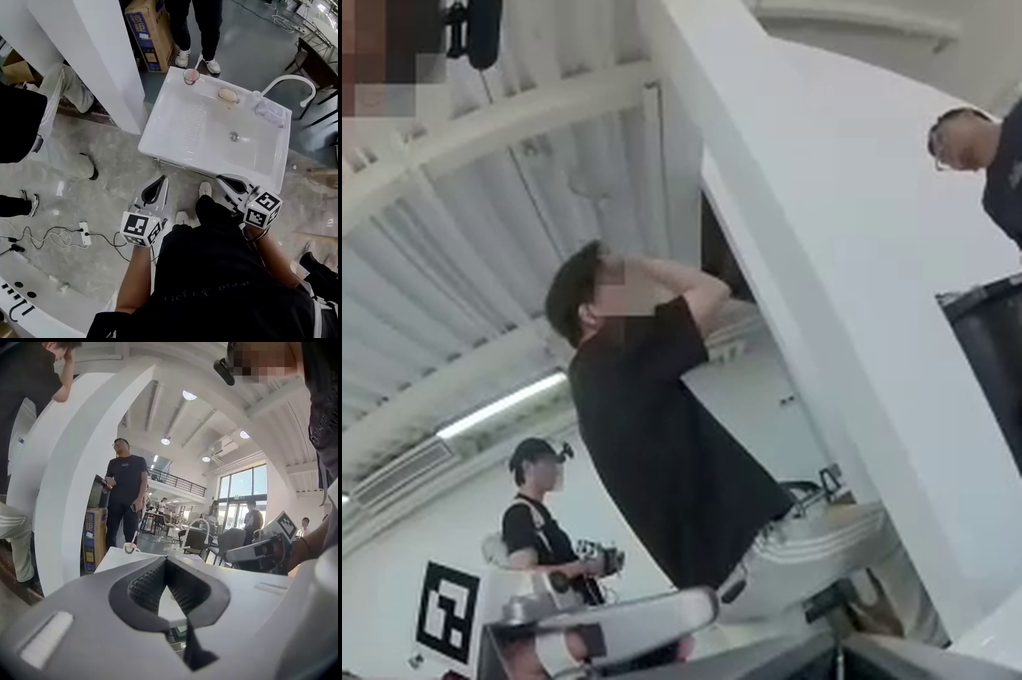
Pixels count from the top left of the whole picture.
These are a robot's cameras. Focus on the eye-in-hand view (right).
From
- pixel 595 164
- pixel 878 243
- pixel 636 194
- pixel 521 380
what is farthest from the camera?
pixel 521 380

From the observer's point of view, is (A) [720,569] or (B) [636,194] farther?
(B) [636,194]

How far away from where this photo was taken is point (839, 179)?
0.818 meters

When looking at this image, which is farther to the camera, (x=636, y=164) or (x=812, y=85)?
(x=636, y=164)

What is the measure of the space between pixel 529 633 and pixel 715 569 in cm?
67.6

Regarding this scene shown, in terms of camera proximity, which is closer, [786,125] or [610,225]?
[786,125]

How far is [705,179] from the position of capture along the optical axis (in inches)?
81.55

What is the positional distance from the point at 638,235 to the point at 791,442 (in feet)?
7.991

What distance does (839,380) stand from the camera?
2.513 ft

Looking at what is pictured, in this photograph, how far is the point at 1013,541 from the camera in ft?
1.619

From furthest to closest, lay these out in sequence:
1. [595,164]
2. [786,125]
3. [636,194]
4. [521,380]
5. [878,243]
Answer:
[521,380] > [636,194] > [595,164] > [786,125] > [878,243]

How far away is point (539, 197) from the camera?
2218mm

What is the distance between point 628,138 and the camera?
208.5 cm

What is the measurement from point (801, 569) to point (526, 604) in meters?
0.747

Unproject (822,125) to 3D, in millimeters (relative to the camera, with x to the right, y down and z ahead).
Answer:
(293, -535, 884)

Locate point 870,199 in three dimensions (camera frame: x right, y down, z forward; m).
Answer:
(0.389, -0.333, 0.797)

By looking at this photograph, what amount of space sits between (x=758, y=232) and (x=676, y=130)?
1.146 meters

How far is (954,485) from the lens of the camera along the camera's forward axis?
55.3 centimetres

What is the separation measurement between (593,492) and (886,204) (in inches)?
151.26

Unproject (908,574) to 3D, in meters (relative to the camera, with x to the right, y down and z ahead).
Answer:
(0.605, 0.661, 0.817)

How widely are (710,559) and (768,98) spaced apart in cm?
109.3

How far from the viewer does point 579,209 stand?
2421 millimetres

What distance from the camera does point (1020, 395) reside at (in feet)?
2.528
